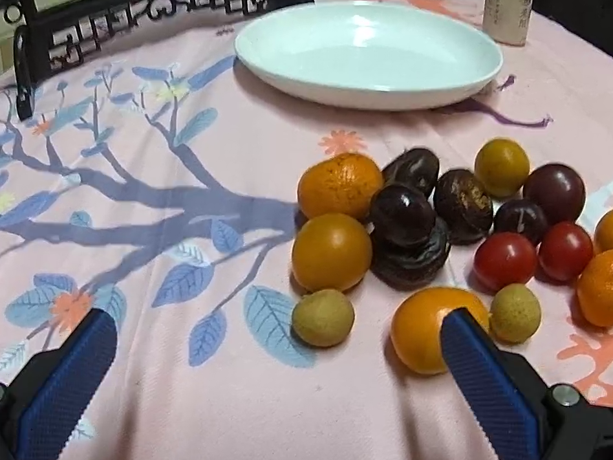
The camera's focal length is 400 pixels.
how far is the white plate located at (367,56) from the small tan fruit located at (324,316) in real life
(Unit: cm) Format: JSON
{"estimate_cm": 30.7}
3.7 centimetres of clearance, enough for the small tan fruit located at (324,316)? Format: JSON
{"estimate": true}
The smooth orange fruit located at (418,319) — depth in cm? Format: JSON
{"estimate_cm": 14.0}
